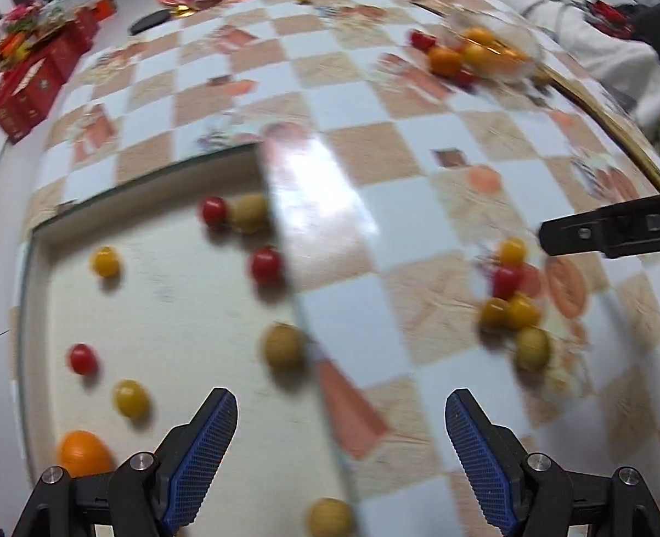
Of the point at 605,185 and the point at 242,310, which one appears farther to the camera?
the point at 605,185

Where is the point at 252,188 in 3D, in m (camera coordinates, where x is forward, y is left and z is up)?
(0.242, 0.058, 0.060)

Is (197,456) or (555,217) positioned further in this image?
(555,217)

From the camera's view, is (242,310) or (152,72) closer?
(242,310)

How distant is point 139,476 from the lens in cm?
6.2

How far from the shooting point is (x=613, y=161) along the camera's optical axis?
0.877 feet

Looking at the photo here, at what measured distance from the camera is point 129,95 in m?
0.32

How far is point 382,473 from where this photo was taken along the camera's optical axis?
16.5cm

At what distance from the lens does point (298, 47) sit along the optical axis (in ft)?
1.09

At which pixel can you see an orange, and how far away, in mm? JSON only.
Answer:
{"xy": [83, 453], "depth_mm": 137}

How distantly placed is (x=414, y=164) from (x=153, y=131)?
0.810 ft

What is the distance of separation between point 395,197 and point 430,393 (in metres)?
0.14

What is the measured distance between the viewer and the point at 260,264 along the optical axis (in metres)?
0.20

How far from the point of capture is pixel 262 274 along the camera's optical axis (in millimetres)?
196

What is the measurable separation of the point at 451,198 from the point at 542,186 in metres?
0.09

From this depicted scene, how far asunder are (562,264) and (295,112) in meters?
0.26

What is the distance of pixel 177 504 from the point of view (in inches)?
2.35

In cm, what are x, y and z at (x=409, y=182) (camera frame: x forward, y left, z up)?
(24.5, -5.9, 6.6)
